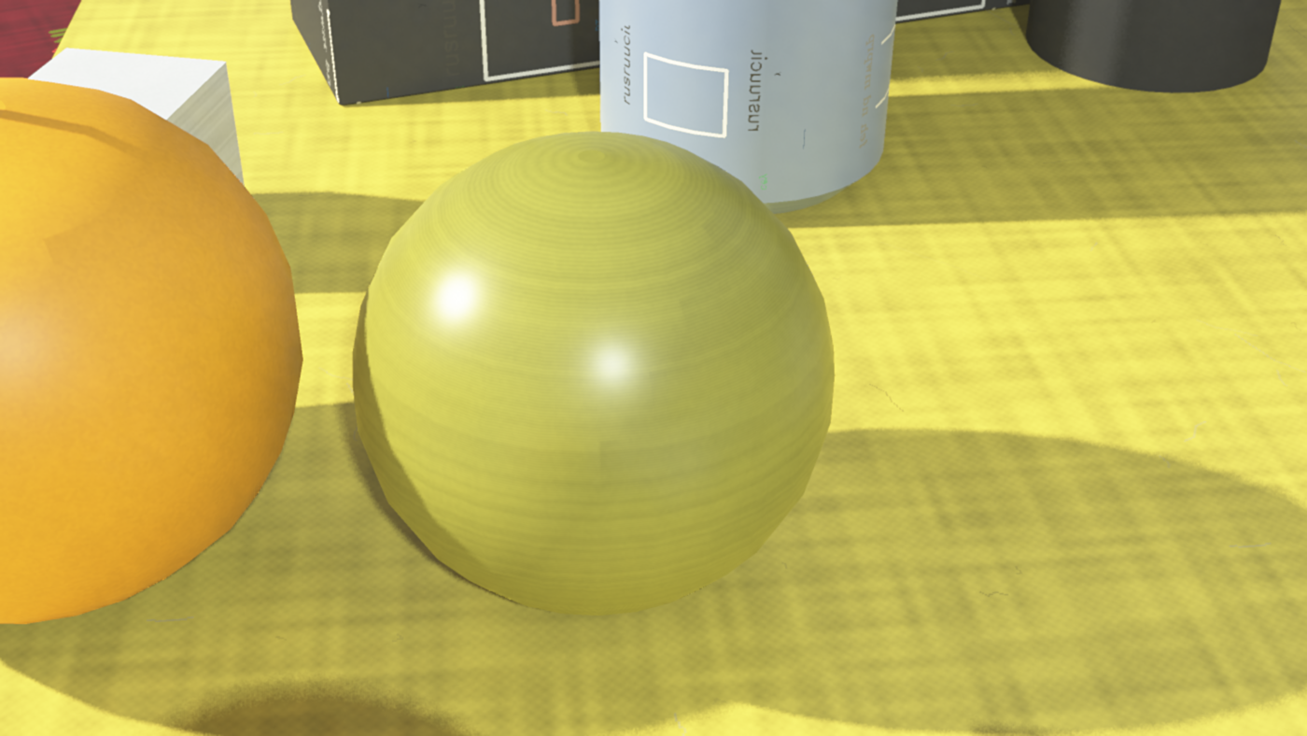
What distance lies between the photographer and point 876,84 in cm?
32.6

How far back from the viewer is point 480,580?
213 millimetres

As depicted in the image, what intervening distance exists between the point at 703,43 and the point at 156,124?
0.123 metres

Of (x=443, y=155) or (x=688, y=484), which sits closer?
(x=688, y=484)

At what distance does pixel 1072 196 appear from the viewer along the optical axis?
34.2cm

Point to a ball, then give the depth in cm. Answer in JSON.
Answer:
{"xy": [593, 373], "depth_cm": 19.1}

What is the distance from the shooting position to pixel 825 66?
12.31 inches

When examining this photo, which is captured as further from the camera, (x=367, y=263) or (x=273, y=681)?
(x=367, y=263)

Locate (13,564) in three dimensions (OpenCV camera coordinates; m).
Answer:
(-0.079, 0.024, 0.199)

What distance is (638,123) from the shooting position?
32.7 centimetres

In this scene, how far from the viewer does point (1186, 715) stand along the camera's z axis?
217 mm

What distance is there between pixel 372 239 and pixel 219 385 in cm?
12.2

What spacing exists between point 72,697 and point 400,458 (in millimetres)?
59

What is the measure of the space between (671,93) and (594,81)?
77 mm

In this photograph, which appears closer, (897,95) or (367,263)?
(367,263)

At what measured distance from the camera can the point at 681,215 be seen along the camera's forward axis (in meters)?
0.200

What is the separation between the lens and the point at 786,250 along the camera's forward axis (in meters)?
0.211

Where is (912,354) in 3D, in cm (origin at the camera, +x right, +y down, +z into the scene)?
(4.7, -0.2, 29.0)
